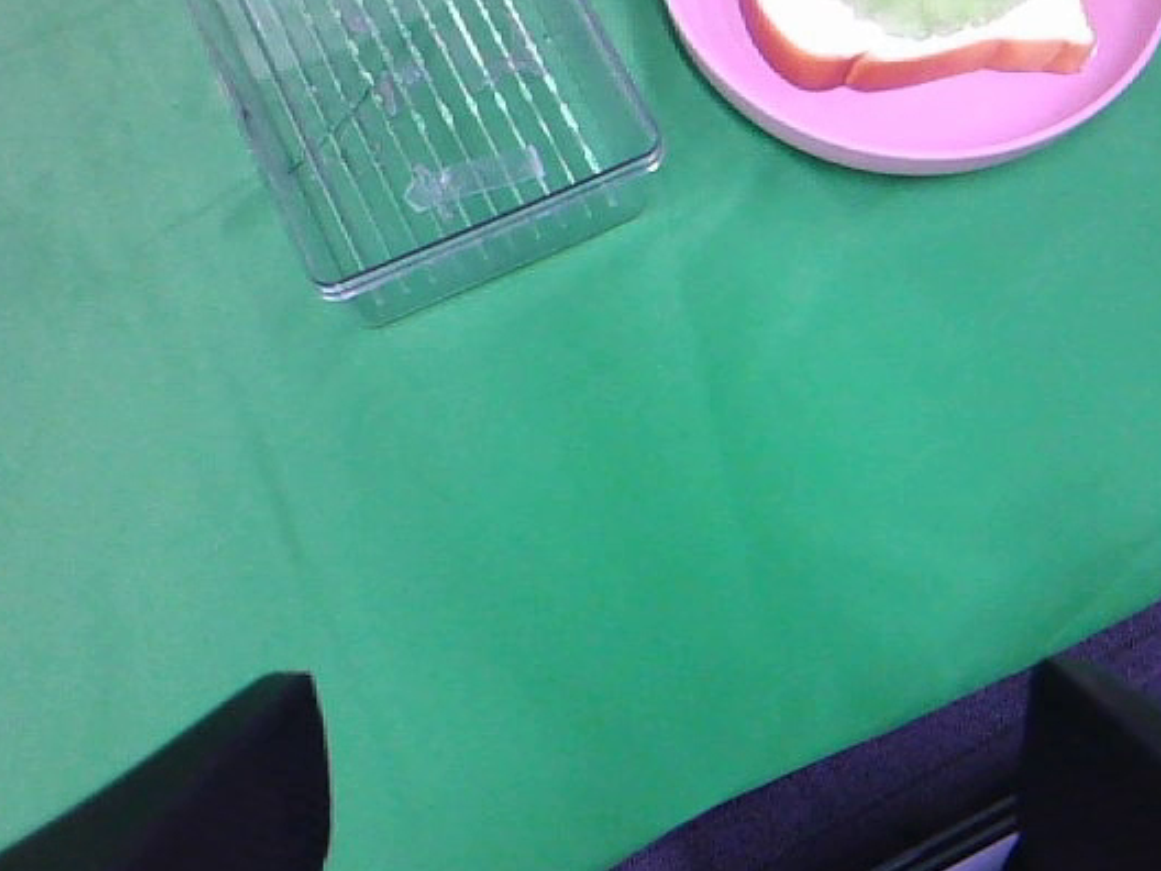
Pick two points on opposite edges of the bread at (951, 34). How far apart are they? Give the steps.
True span ≈ 13.4 cm
Edge pixels: (750, 34), (1093, 34)
Apparent span = 1093 - 750 = 343 px
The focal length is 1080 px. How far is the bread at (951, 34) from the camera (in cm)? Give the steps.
Distance = focal length · true span / apparent span = 1080 · 13.4 / 343 = 42.2 cm
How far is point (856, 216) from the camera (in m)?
0.433
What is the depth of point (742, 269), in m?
0.426
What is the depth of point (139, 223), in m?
0.422
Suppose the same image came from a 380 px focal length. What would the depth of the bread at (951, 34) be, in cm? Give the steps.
Distance = focal length · true span / apparent span = 380 · 13.4 / 343 = 14.8 cm
